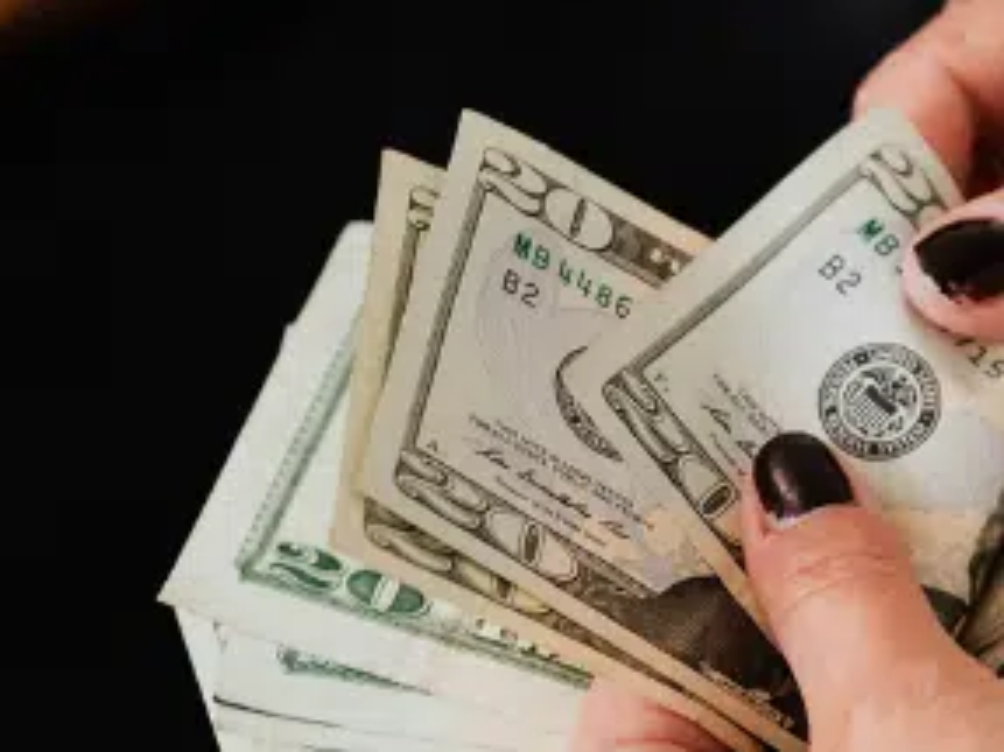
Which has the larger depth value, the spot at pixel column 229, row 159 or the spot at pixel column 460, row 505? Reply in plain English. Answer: I'd go with the spot at pixel column 229, row 159.
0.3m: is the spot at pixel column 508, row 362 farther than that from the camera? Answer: yes
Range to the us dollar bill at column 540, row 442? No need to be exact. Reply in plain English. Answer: The camera is 0.65m from the us dollar bill at column 540, row 442.
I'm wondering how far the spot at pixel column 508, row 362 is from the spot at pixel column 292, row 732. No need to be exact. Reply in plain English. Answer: Best guess: 0.07m.
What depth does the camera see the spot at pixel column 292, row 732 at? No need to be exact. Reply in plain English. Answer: The spot at pixel column 292, row 732 sits about 0.65m away.
